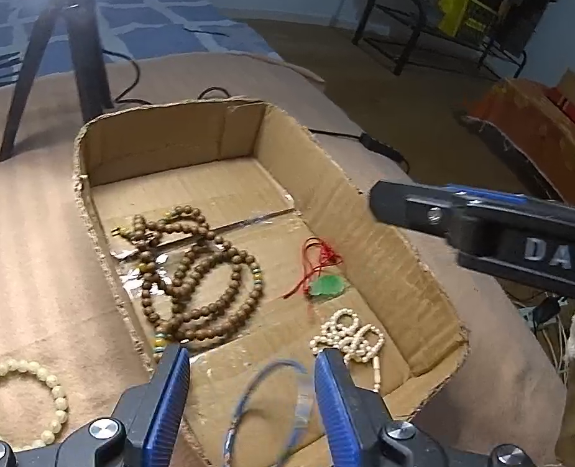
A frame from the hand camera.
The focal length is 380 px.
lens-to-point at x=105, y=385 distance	7.5 inches
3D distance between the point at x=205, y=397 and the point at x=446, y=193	6.4 inches
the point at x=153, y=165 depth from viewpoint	11.9 inches
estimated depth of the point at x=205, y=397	7.8 inches
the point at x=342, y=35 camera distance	73.6 inches
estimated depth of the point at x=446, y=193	5.4 inches
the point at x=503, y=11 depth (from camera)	70.9 inches
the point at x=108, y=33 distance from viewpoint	20.2 inches
